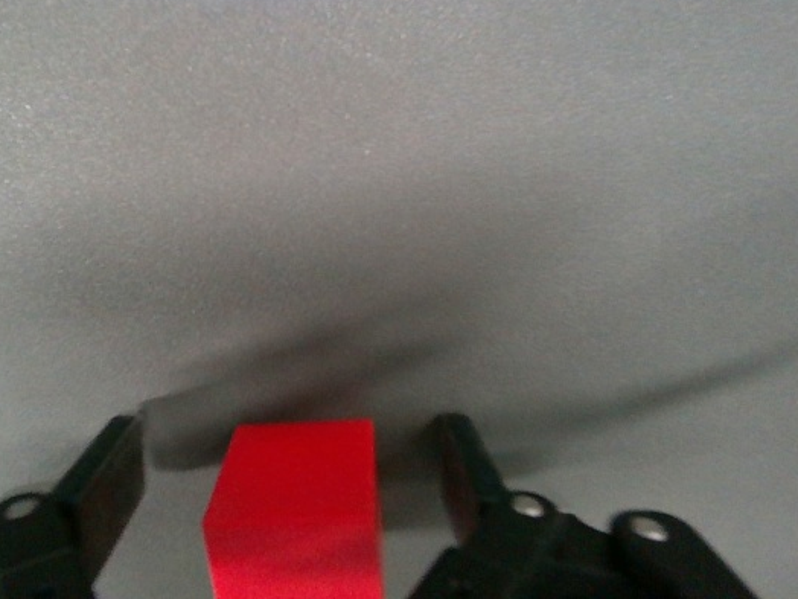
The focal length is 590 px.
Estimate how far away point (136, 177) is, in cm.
13.5
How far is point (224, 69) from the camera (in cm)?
12.8
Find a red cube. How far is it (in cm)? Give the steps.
Position in the image: (291, 526)
Endpoints: (206, 513), (378, 509)
Apparent size = sqrt((378 - 206)^2 + (513 - 509)^2) = 172 px
True size ≈ 3.3 cm
Distance = focal length * true size / apparent size = 590 * 3.3 / 172 = 11.3 cm
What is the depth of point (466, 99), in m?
0.13
